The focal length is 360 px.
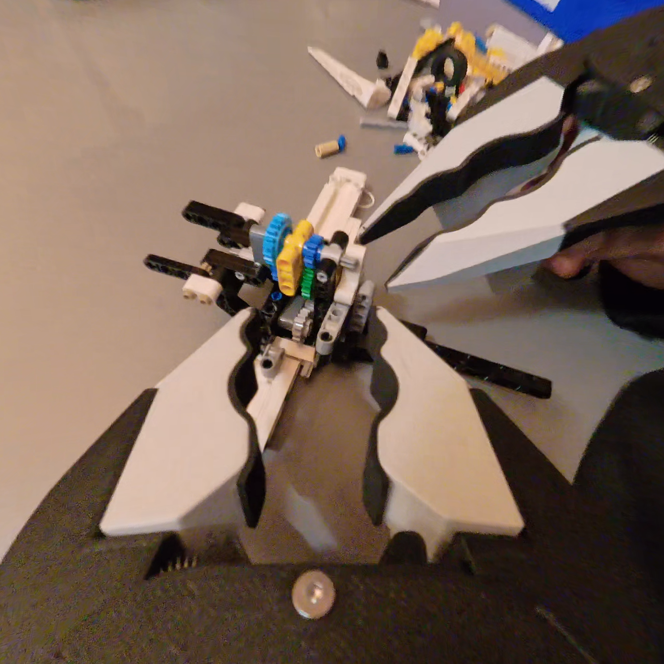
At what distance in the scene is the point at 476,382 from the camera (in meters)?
0.203

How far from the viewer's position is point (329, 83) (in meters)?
0.313

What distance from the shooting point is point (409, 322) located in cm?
19.9

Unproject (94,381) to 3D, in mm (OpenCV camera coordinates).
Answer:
(-111, 24, 163)

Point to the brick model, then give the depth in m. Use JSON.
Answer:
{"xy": [300, 264], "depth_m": 0.153}

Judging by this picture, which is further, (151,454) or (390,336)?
(390,336)

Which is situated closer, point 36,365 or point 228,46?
point 36,365

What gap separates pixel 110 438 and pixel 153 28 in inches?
14.25

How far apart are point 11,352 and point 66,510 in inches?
5.67

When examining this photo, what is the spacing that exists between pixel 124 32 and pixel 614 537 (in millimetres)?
451

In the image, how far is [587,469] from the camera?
0.614 feet

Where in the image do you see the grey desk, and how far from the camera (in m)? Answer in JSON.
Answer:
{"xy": [31, 153], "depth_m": 0.217}

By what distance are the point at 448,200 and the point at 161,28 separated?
0.295 metres

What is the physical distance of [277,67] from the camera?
1.014ft

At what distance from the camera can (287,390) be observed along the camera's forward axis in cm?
17.0

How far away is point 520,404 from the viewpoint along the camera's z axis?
20.2 centimetres

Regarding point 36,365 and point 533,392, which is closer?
point 36,365

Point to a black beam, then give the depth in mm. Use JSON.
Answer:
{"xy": [495, 370], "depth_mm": 197}

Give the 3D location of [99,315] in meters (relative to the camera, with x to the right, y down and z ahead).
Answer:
(-0.117, -0.008, 0.178)

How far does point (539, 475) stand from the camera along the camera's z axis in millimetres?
72
